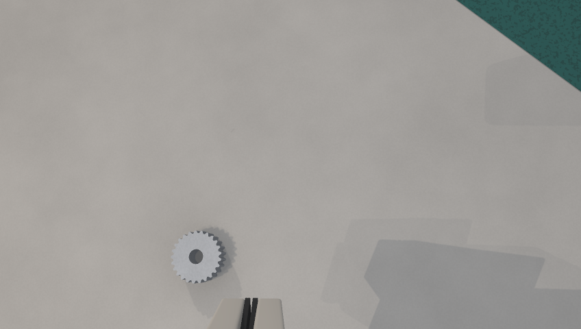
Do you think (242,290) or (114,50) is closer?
(242,290)

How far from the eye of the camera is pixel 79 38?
0.748 ft

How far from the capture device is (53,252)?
0.200 m

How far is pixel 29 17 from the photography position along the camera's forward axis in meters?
0.234

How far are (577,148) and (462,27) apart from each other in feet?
0.270

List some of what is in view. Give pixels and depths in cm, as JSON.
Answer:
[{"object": "gear", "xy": [188, 254], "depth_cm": 18.5}]

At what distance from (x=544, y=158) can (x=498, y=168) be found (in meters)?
0.022

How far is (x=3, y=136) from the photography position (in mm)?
217

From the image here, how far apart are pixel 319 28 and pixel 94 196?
14.8 cm

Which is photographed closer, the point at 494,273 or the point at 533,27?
the point at 494,273

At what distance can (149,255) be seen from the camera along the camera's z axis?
196 millimetres

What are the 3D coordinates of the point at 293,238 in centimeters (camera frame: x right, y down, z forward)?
(0.1, 3.6, 19.2)

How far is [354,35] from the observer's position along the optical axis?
0.214m

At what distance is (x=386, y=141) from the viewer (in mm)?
199

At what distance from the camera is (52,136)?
215 millimetres

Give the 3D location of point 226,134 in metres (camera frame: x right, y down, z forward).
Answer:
(-0.033, -0.016, 0.207)

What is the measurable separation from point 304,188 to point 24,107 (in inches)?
6.39

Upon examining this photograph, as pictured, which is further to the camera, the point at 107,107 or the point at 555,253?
the point at 107,107
